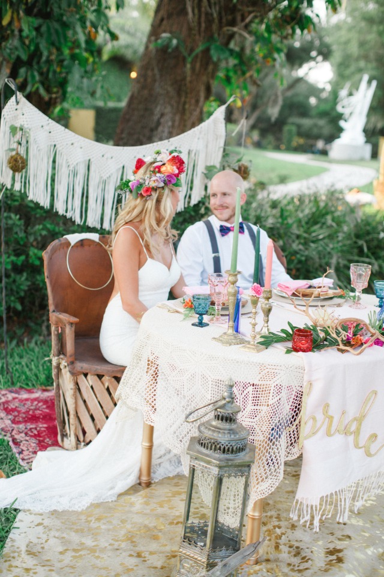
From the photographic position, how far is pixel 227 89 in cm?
648

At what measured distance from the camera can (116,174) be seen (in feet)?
14.6

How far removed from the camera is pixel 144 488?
304 centimetres

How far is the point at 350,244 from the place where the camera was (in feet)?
20.1

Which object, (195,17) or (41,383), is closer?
(41,383)

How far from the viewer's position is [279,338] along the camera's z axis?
93.4 inches

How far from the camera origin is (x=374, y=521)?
2.82 meters

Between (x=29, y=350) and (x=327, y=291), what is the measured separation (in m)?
2.82

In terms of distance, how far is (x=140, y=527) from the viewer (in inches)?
106

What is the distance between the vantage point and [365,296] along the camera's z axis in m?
3.25

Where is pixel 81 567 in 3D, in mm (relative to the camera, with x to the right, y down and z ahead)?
(-447, 1130, 2400)

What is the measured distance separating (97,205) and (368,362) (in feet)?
9.10

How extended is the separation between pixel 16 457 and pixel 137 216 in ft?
4.95

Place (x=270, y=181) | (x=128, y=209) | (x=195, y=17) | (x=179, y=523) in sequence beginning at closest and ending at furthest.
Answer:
(x=179, y=523) → (x=128, y=209) → (x=195, y=17) → (x=270, y=181)

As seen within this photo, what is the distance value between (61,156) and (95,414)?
193 cm

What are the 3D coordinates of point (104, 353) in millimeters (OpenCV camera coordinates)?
(-504, 370, 3391)

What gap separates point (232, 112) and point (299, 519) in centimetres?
2031

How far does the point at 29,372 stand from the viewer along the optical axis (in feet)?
14.7

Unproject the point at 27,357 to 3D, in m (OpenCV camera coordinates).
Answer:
(-1.32, 0.55, 4.74)

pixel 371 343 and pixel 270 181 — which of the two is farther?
pixel 270 181

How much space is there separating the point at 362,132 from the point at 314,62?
16.9 feet

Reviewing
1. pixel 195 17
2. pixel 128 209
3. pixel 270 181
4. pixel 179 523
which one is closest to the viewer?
pixel 179 523

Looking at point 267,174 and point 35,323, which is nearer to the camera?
point 35,323
